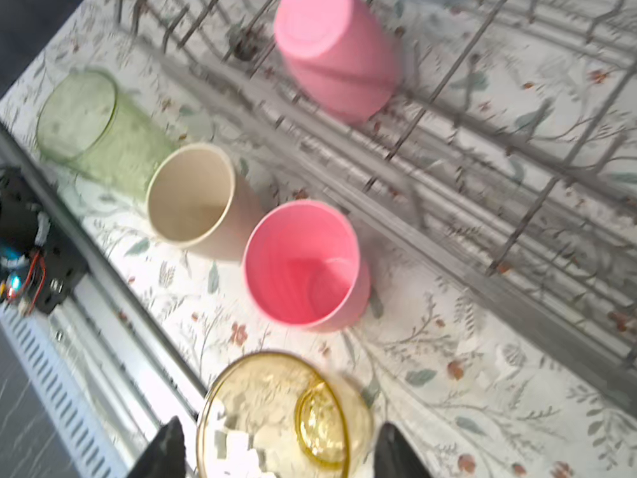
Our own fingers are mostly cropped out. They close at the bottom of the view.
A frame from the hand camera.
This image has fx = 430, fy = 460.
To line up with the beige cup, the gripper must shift left.
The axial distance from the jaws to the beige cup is 0.28m.
